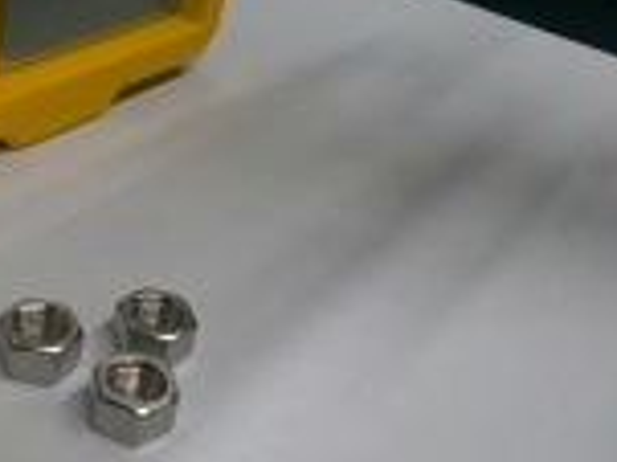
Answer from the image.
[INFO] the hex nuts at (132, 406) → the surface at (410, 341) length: 10.7cm
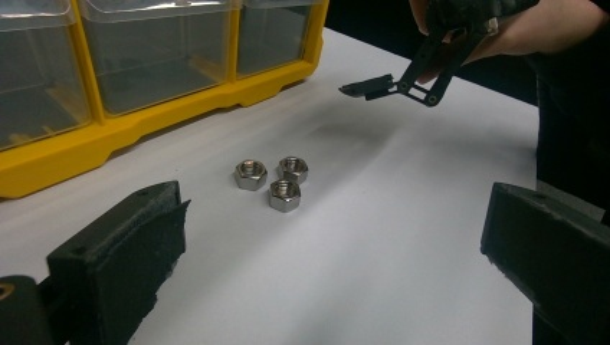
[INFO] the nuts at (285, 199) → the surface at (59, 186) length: 14.3cm
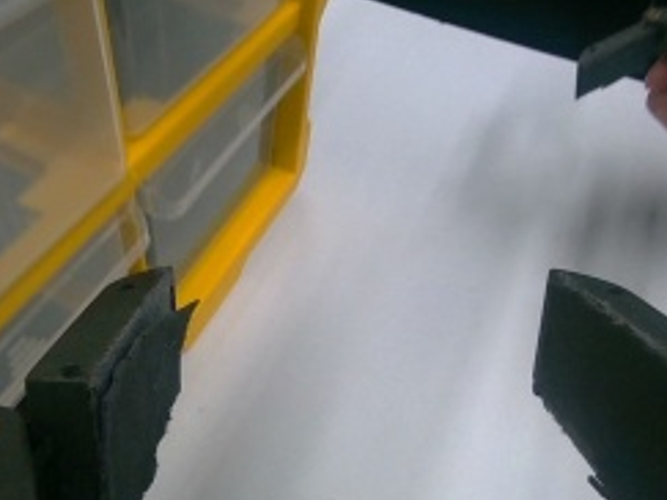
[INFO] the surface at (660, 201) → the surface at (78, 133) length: 36.6cm
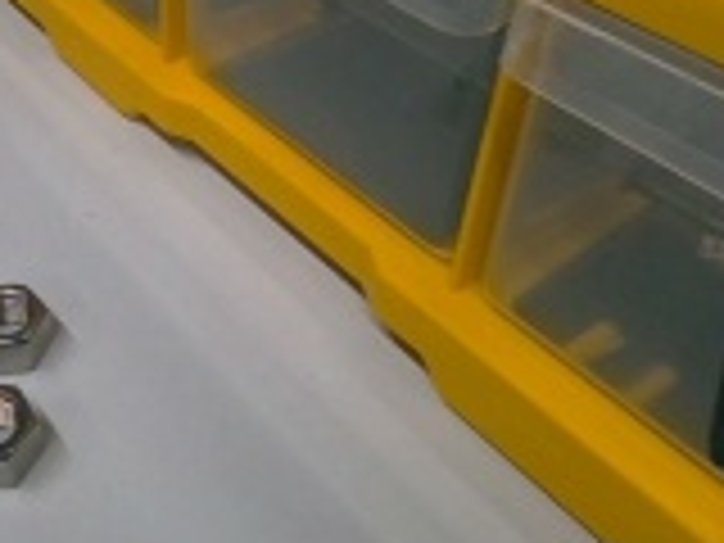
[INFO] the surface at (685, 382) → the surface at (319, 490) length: 7.8cm
